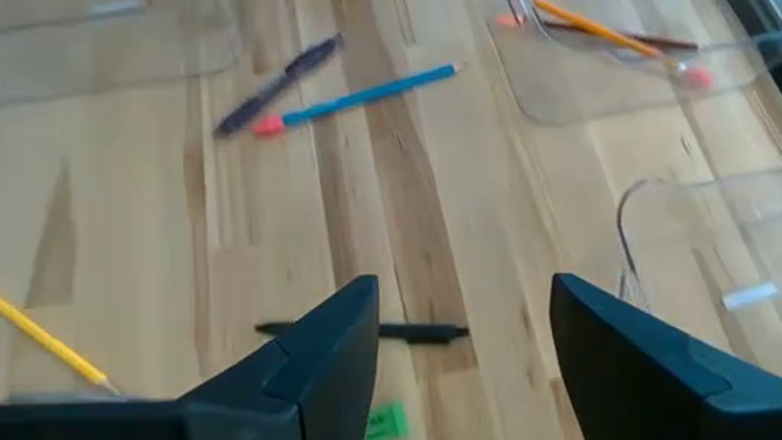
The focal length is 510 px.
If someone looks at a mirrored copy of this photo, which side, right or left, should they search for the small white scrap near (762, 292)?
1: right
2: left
2
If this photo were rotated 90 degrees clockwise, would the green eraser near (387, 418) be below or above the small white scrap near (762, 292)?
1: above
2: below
1
